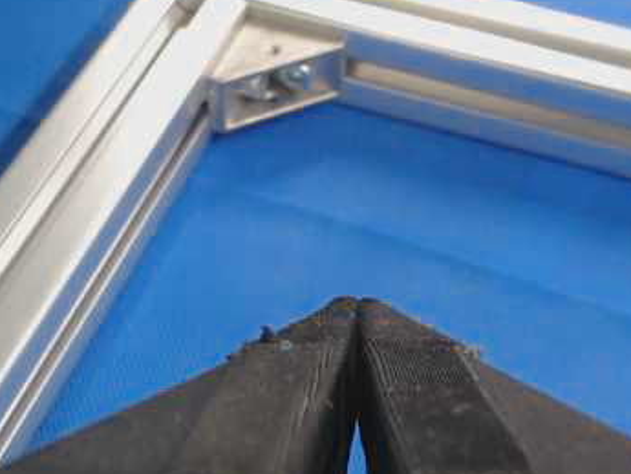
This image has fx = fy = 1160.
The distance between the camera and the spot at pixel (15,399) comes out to 10.0 inches.
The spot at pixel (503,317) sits 11.5 inches from the camera.
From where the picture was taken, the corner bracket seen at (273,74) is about 12.9 inches away.
